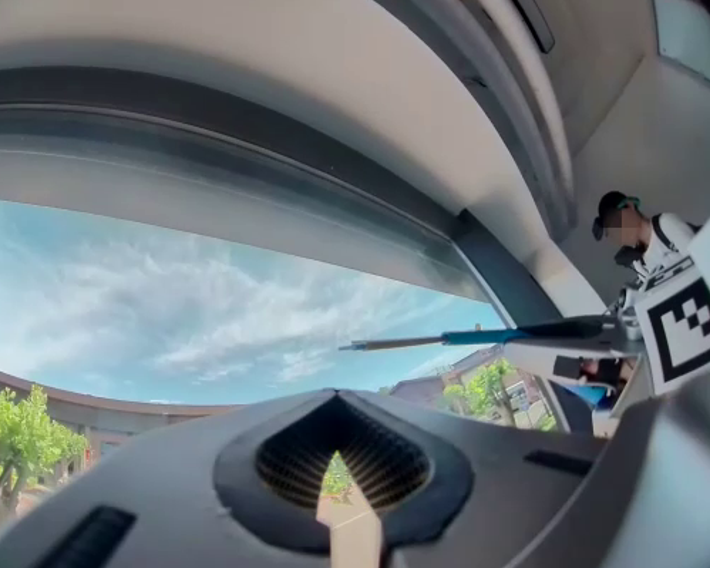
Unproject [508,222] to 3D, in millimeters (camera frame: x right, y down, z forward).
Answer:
(695, -275, 857)

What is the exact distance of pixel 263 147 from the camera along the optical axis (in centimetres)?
35.4

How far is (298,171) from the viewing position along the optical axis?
1.357ft

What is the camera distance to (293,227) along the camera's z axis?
0.520 m

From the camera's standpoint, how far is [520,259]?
3.914ft

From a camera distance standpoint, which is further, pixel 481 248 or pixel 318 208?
pixel 481 248

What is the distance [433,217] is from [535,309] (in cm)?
41.1

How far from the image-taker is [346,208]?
529mm

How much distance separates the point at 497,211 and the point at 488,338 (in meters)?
0.797

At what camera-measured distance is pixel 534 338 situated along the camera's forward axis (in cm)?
16.6

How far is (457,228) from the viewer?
0.735m

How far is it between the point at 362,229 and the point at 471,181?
1.307 feet

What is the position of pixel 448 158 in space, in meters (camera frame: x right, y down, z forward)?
(0.269, -0.351, 0.540)

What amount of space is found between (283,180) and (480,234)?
0.628 metres

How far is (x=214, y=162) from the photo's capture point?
0.342 meters

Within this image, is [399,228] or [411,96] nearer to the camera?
[411,96]

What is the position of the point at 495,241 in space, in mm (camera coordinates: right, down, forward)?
(458, -138, 637)

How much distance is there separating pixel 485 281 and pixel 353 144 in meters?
0.555

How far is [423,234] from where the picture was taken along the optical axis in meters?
0.675

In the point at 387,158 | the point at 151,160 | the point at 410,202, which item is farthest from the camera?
the point at 410,202

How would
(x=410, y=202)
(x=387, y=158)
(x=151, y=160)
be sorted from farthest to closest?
(x=410, y=202), (x=387, y=158), (x=151, y=160)

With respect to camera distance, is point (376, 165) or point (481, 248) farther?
point (481, 248)

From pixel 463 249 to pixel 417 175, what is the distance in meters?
0.311
